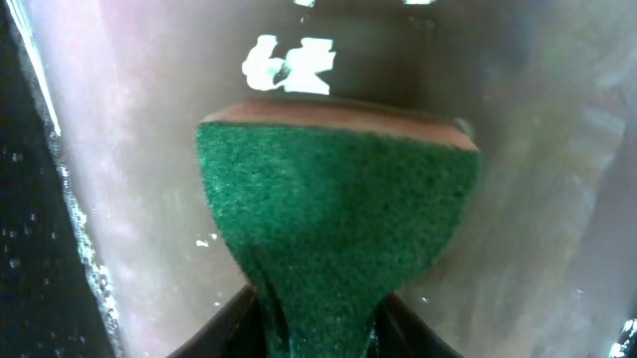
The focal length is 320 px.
Q: i need the depth for the surface at <520, 212>
A: 86 mm.
Q: Tell me the distance between the camera and the surface at <230, 272>.
A: It's about 107 mm away.
Q: Okay, how far behind the surface at <352, 144> does the surface at <80, 44> sit?
A: Around 23 mm deeper.
Q: Determine whether the surface at <470, 65> is positioned at a distance of less than 50 mm from the camera.
A: No
Q: What's the depth to the surface at <297, 256>?
A: Roughly 70 mm from the viewpoint.
Q: In this image, is the surface at <152, 40> over 100 mm away from the camera?
A: No
Q: Length of the straight line joining the surface at <352, 144> and the surface at <152, 40>?
A: Approximately 60 mm.
